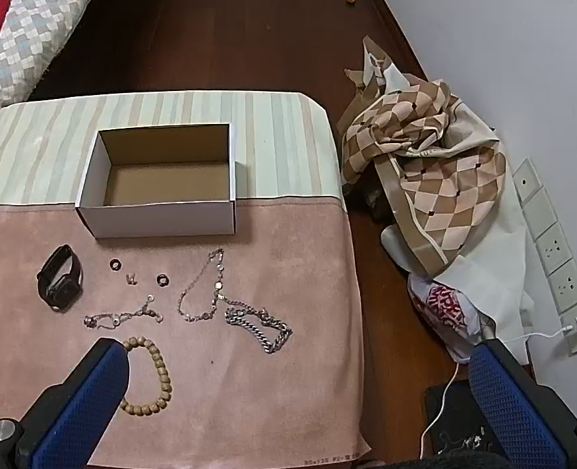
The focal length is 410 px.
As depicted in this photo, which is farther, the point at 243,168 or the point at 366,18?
the point at 366,18

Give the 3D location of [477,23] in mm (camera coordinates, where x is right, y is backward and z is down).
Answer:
(518, -927, -582)

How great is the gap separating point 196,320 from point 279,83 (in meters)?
1.069

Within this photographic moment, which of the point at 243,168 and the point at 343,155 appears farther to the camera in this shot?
the point at 343,155

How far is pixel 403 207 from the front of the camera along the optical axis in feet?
2.746

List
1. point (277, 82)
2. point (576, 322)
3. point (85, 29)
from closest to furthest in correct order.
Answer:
point (576, 322) → point (277, 82) → point (85, 29)

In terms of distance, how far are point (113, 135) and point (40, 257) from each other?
181 mm

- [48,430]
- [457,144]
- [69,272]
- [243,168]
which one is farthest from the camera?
[457,144]

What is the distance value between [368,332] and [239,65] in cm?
99.5

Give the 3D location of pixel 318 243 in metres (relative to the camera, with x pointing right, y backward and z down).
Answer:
(0.036, -0.491, 0.011)

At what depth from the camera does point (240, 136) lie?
567 millimetres

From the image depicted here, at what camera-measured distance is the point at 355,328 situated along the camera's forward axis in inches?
18.00

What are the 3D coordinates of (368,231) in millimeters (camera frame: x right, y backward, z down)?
(204, -1028, -6)

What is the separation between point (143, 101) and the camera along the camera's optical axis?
1.935 ft

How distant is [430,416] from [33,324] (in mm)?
776

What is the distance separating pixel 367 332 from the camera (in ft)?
2.937

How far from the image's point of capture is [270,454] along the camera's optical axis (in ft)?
1.190

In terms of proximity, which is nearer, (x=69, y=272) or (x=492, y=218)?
(x=69, y=272)

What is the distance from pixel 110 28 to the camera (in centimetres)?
142.3

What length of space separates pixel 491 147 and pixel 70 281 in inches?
32.87

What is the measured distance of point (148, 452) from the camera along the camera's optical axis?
34.9cm

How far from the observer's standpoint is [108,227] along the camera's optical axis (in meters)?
0.447

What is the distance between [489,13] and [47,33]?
3.529 feet
